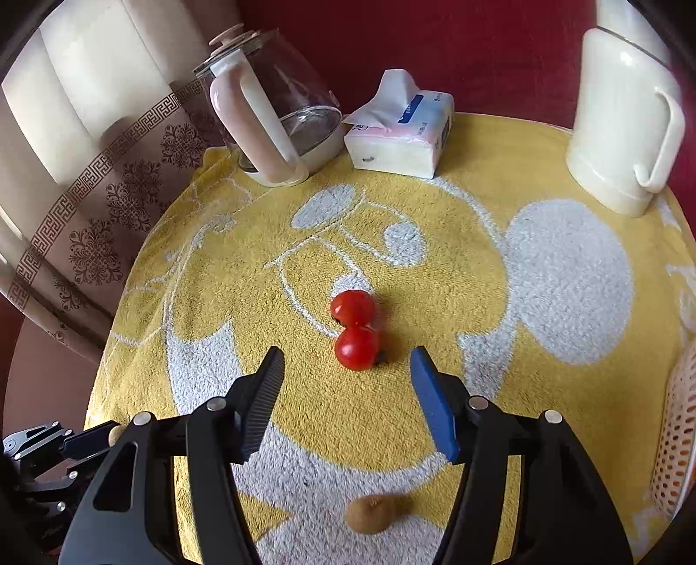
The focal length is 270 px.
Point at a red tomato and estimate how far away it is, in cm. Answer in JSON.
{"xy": [351, 307], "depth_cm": 17.2}
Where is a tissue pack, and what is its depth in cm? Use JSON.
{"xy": [404, 142], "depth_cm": 21.8}
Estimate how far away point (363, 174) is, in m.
0.271
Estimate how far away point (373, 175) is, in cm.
26.5
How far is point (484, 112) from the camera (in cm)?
52.4
